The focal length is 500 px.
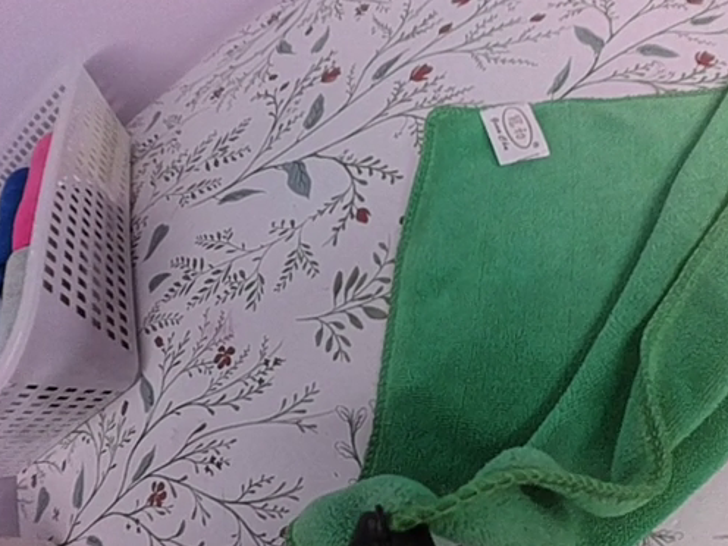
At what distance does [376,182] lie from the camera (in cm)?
26.5

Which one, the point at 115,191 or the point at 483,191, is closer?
the point at 483,191

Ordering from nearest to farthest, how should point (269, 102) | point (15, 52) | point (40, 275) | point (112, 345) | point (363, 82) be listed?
point (40, 275), point (112, 345), point (363, 82), point (269, 102), point (15, 52)

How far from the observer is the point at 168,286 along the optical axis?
1.044ft

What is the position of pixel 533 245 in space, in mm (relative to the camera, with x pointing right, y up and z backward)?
(71, 11, -200)

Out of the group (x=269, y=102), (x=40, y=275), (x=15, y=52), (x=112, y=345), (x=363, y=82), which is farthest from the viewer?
(x=15, y=52)

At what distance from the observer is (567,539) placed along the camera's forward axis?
135mm

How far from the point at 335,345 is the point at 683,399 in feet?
0.499

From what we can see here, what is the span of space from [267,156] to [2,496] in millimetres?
380

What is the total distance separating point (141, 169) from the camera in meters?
0.415

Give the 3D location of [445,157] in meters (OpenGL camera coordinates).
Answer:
(0.039, 0.056, -0.238)

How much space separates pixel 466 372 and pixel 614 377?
5.9 centimetres

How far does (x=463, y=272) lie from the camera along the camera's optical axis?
8.33 inches

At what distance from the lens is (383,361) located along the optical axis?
0.703 ft

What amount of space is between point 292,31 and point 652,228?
1.094 feet

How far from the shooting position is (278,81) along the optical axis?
14.20 inches

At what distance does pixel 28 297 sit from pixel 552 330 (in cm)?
23.0

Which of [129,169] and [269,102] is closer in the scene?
[269,102]

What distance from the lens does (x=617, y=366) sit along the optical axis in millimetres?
155

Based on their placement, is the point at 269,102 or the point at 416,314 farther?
the point at 269,102

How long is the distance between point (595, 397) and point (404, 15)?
28.6cm

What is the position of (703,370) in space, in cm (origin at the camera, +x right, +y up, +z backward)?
(11.2, -3.2, -13.7)

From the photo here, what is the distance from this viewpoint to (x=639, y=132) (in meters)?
0.197
